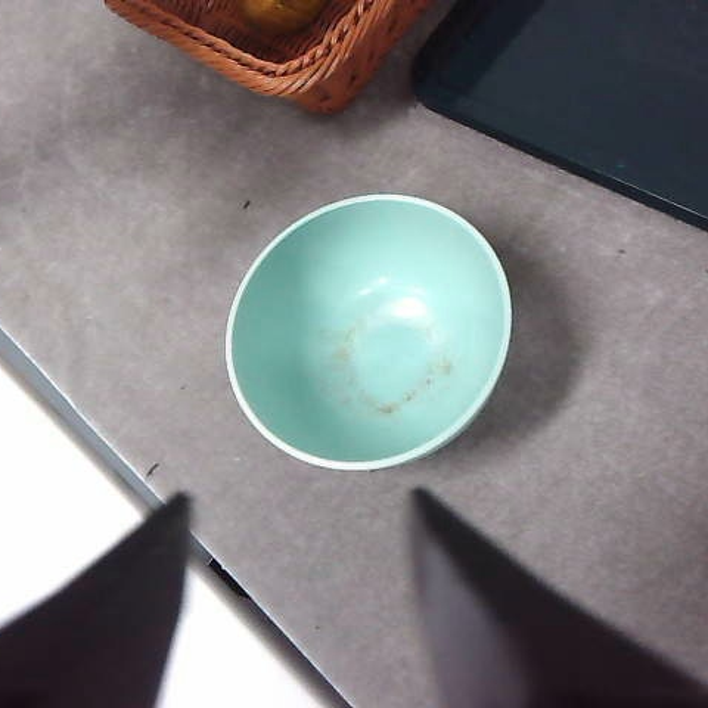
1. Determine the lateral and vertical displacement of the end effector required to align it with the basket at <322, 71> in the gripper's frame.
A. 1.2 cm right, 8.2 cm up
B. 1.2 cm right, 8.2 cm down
A
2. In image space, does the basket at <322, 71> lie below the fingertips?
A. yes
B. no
B
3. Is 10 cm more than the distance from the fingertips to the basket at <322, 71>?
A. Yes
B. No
B
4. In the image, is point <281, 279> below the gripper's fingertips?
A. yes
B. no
B
